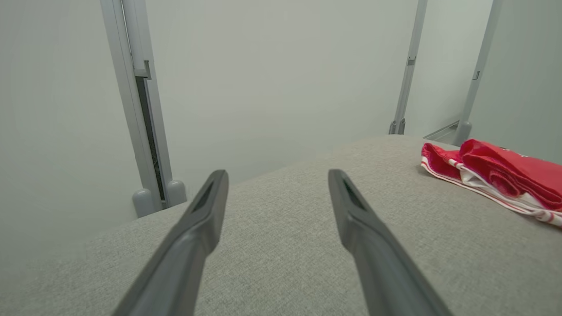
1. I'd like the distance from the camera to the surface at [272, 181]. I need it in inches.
14.1
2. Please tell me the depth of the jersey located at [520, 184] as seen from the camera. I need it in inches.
10.8
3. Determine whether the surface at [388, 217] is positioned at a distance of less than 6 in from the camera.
no
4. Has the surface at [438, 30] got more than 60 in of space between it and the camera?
no
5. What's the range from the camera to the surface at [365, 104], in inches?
38.0
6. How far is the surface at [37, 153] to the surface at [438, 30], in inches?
52.0
